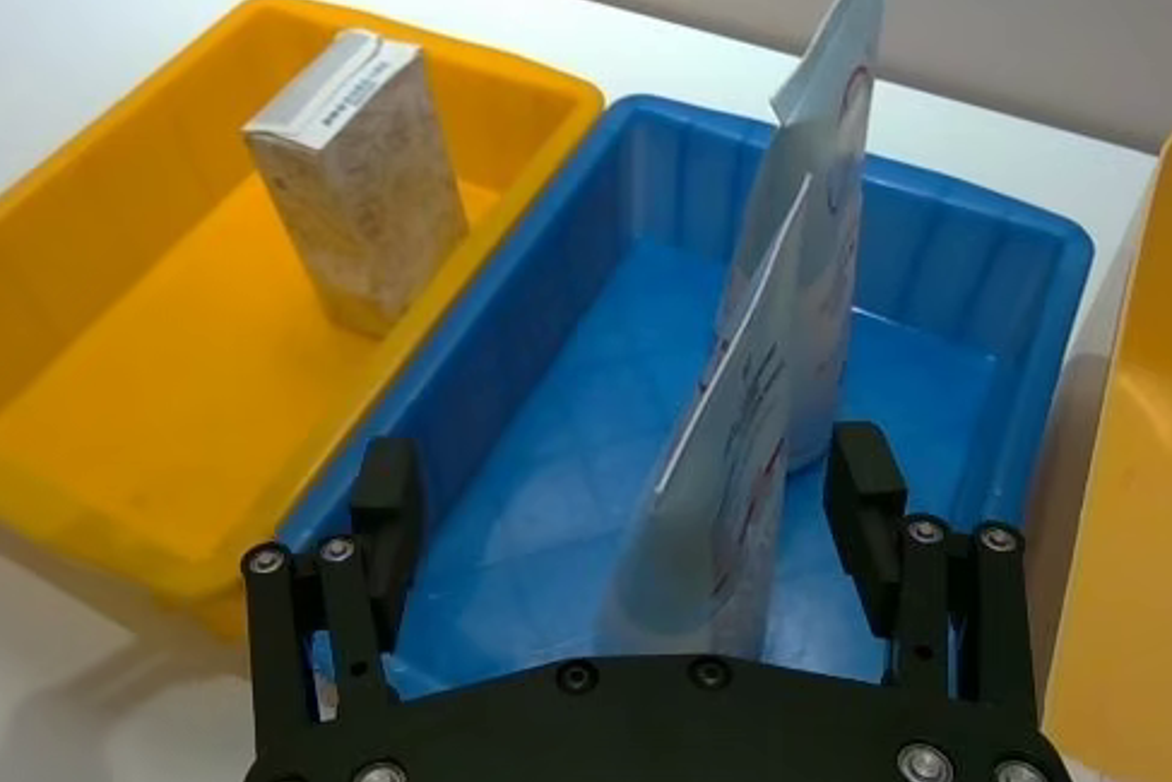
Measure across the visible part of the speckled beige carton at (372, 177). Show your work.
Physical size ~ 6.4 cm
Endpoints: (281, 221), (447, 143)
Apparent size = sqrt((447 - 281)**2 + (221 - 143)**2) = 183 px
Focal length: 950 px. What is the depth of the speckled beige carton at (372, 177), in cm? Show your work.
Distance = focal length * physical size / apparent size = 950 * 6.4 / 183 = 33.2 cm
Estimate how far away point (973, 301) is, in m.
0.35
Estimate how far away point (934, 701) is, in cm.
11.3
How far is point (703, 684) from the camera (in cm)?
11.6
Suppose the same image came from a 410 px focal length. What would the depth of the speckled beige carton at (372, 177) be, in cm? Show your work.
Distance = focal length * physical size / apparent size = 410 * 6.4 / 183 = 14.3 cm
